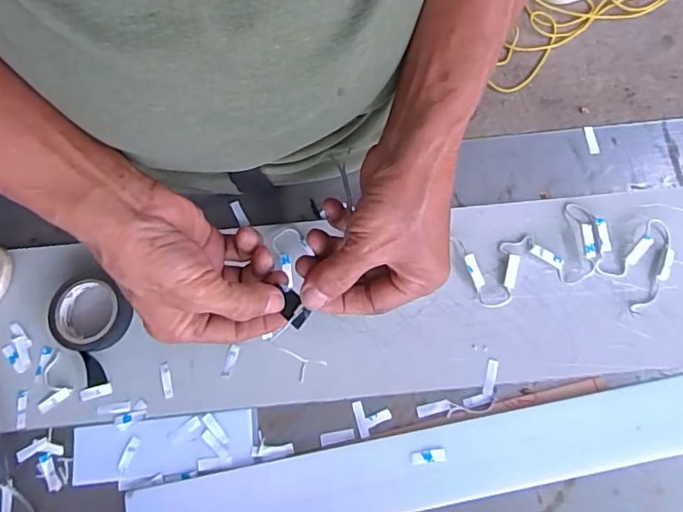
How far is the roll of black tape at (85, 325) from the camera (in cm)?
41.5
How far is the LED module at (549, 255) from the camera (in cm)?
42.6
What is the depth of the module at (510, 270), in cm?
42.3
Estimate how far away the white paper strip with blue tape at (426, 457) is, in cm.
38.5
